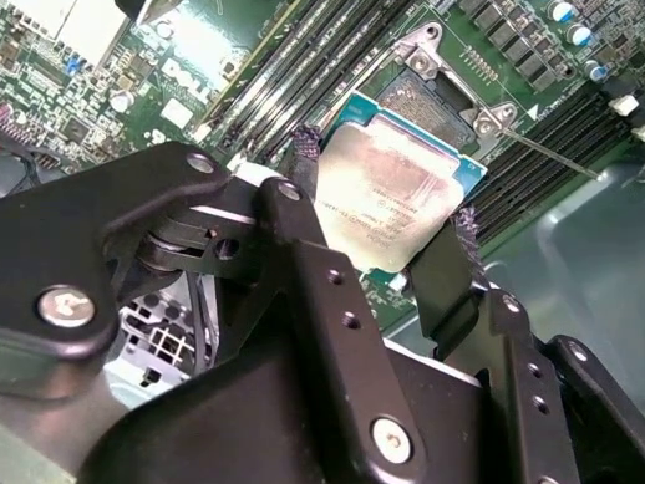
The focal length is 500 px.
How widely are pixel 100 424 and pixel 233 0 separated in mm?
208

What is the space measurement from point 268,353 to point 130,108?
0.220 meters

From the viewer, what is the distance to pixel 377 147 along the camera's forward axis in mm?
137

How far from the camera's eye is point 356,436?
0.199 feet

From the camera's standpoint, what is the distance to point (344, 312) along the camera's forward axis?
80 millimetres

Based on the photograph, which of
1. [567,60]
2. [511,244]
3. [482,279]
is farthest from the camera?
[511,244]

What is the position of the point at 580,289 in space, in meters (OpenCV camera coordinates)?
(0.122, 0.022, 0.229)

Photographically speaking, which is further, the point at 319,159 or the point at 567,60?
the point at 567,60

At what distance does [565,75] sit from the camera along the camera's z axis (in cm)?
23.0

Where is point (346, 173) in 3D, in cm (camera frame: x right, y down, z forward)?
(0.7, -1.9, 14.0)

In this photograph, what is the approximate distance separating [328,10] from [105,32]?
0.103 metres

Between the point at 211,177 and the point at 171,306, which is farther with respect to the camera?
the point at 171,306

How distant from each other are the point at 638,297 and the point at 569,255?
0.160 feet

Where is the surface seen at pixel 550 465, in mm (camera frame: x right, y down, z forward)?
(34, 34, 73)

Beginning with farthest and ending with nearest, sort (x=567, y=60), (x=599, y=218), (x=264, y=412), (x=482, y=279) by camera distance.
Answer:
(x=599, y=218) → (x=567, y=60) → (x=482, y=279) → (x=264, y=412)

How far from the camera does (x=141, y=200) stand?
87 mm

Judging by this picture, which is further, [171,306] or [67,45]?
[171,306]

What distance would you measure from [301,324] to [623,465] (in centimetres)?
6.6

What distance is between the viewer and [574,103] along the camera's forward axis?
23.6 centimetres

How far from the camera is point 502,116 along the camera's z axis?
24.3cm

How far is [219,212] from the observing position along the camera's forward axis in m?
0.105

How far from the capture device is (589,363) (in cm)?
10.9

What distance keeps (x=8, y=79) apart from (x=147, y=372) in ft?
0.541
